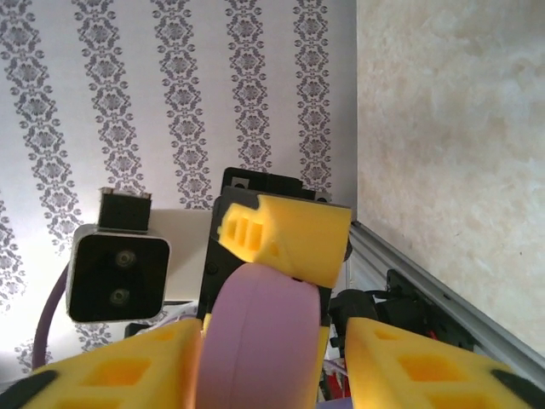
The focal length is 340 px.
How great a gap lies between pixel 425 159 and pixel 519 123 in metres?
0.154

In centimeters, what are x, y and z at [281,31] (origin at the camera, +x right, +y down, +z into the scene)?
(1.7, -35.4, 66.5)

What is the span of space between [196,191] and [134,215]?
568mm

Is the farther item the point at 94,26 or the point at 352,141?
the point at 352,141

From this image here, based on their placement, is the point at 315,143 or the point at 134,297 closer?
the point at 134,297

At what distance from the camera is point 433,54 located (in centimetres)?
41.8

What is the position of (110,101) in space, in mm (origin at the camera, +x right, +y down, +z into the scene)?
(-316, -207, 646)

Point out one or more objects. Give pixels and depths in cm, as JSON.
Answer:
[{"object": "case", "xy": [255, 340], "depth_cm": 8.1}]

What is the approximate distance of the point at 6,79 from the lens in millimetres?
608

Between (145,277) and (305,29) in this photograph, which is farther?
(305,29)

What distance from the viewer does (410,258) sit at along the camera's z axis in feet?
1.718

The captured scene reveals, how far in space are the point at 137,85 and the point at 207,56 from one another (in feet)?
0.483

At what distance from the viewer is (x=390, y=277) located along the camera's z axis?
1.888 ft

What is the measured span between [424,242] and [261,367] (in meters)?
0.461

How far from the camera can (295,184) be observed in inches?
7.00

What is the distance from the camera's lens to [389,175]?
1.844ft

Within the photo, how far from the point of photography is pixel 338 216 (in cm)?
11.4

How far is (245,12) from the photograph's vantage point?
646mm
